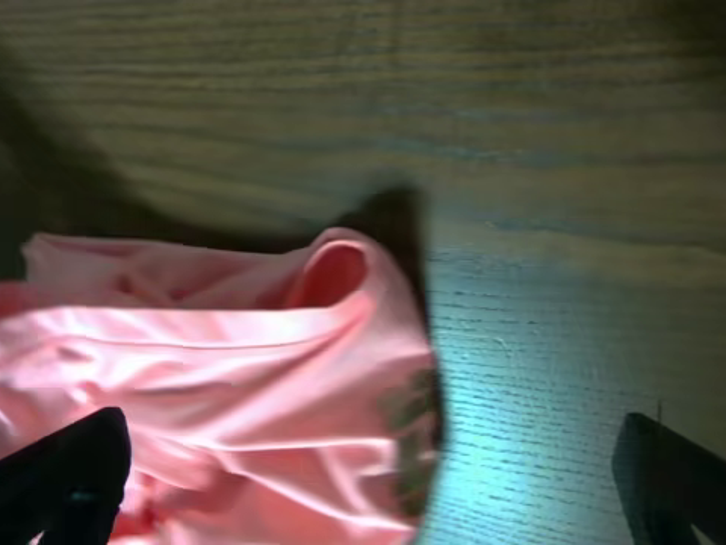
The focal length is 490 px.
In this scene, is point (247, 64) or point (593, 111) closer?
point (593, 111)

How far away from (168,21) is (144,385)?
17.0 cm

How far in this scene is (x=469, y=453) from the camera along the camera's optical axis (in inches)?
9.09

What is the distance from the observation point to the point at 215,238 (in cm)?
24.9

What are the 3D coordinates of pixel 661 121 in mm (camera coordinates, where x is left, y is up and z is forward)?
(-106, 53, 171)

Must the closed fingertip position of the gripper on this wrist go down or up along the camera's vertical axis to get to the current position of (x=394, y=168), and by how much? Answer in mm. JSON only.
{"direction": "up", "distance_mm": 78}

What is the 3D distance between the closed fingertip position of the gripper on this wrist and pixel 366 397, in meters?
0.126

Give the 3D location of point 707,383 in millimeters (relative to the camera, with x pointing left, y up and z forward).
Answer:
(-134, -43, 187)

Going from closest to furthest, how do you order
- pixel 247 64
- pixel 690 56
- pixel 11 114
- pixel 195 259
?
pixel 690 56 < pixel 247 64 < pixel 195 259 < pixel 11 114

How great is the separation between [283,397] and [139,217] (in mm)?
127

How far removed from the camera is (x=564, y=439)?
0.698 ft

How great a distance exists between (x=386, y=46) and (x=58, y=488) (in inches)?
7.19

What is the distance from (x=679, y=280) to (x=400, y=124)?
0.124 meters

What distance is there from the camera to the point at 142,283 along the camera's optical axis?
0.774ft

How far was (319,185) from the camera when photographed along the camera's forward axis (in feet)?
0.729

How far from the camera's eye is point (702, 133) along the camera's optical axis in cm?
16.8

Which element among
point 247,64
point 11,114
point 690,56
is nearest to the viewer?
point 690,56

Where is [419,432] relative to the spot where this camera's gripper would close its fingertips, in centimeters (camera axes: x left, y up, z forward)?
(-2.5, -4.0, 13.5)

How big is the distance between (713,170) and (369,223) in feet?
0.430

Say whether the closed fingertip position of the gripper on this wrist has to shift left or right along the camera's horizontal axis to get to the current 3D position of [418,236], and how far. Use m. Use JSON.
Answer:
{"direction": "right", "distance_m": 0.022}

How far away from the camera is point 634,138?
175 millimetres

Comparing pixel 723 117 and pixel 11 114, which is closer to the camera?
pixel 723 117

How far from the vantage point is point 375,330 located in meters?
0.209

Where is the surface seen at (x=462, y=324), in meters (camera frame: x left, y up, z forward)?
(-0.044, -0.023, 0.216)

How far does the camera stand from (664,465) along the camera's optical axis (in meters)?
0.079

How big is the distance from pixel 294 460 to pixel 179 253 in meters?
0.115

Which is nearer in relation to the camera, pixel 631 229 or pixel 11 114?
pixel 631 229
